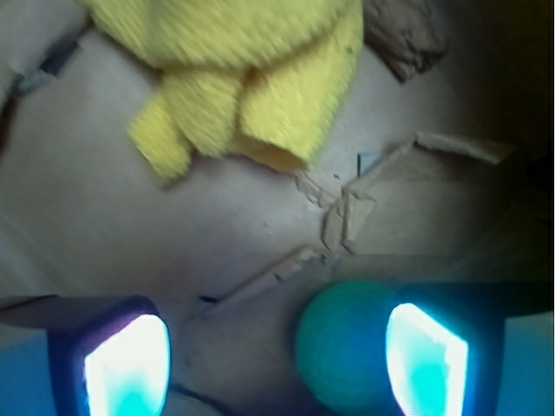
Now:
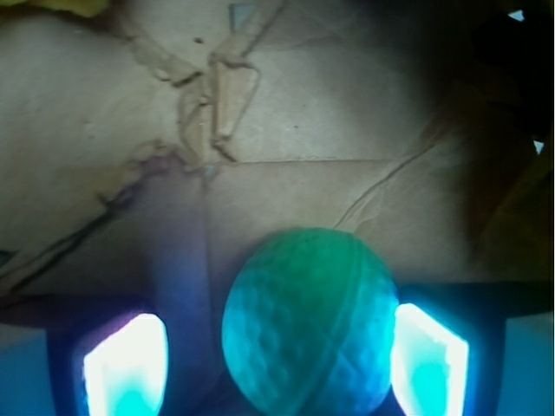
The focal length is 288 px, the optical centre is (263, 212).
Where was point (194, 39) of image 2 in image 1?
[333, 175]
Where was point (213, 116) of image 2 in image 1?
[343, 227]
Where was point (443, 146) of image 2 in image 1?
[501, 249]
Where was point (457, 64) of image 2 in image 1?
[516, 190]
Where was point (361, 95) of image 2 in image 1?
[442, 213]
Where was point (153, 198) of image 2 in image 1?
[300, 273]
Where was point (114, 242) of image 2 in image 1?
[274, 299]
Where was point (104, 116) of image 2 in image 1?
[277, 223]
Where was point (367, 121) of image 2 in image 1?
[445, 230]
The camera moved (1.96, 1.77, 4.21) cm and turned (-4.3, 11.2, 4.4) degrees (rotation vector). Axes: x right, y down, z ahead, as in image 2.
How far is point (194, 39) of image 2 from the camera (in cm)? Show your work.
Match in image 1: (333, 175)
Lens distortion: too large to triangulate
Depth ≈ 6.4 cm
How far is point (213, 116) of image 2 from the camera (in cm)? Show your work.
Match in image 1: (343, 227)
Lens distortion: small
Corrected for the turn = (343, 227) rotated by (4.3, -11.2, -4.4) degrees = (285, 201)
Disparity in y = 201 - 116 = 85 px
Pixels from centre = 201 - 212 = -11 px
Depth = (focal length * move down - pixels from centre * move ahead) / disparity = (288 * 1.77 - (-11) * 4.21) / 85 = (509.76 - (-46.31)) / 85 = 556.07 / 85 = 6.5 cm
